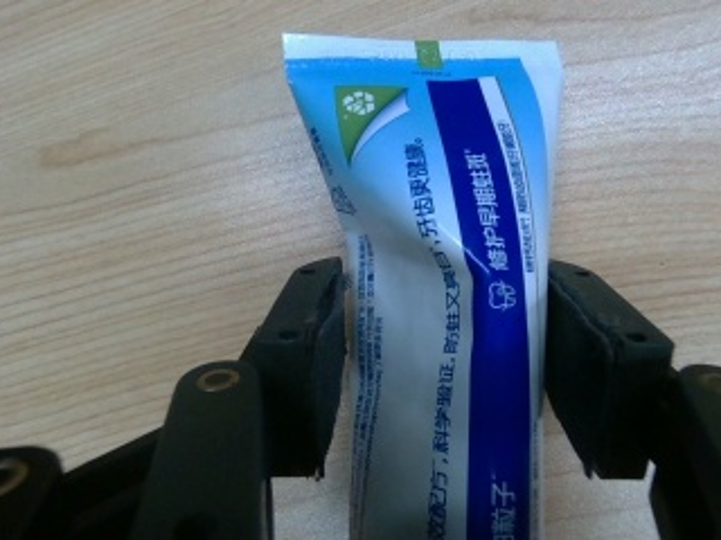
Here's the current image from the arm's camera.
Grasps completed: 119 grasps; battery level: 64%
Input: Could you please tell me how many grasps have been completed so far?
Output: So far, 119 grasps have been completed.
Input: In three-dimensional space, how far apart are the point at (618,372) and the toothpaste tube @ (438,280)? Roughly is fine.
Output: 3 cm
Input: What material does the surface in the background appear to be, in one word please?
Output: Wood
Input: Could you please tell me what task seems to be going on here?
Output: Gripping a toothpaste tube
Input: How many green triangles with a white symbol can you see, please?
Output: There is one green triangle with a white symbol.
